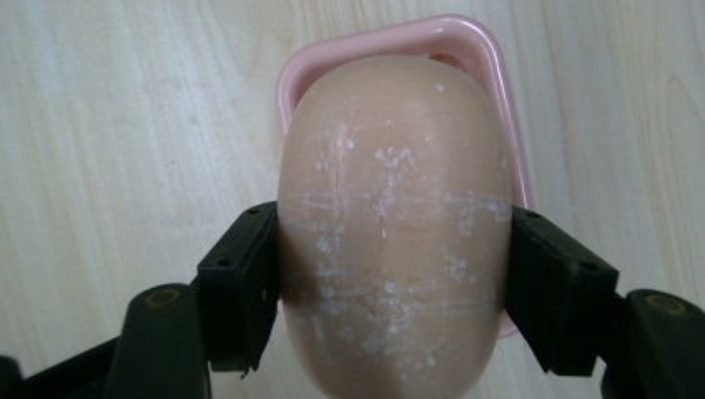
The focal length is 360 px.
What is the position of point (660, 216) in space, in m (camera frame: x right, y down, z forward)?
(0.140, 0.007, 0.162)

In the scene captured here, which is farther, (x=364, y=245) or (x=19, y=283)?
(x=19, y=283)

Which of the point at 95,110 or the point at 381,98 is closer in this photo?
the point at 381,98

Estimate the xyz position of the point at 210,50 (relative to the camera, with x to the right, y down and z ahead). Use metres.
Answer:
(-0.063, -0.067, 0.161)

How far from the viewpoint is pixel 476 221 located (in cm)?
7.4

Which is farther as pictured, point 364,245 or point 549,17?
point 549,17

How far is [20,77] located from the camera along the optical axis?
0.541 feet

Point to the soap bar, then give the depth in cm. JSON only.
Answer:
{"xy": [391, 225], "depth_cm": 7.2}

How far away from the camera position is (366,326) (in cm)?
7.4

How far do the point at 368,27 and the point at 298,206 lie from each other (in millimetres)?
114

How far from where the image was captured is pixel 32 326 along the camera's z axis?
0.17 metres

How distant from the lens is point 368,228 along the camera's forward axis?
0.238 ft

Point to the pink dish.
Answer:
(489,75)

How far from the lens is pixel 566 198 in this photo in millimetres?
162

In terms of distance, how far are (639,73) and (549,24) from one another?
0.148ft

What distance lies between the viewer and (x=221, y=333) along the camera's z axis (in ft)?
0.23

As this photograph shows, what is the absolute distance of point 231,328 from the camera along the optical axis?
0.227 ft

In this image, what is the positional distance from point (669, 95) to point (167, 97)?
0.22m

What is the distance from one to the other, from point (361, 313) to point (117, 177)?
0.488 ft
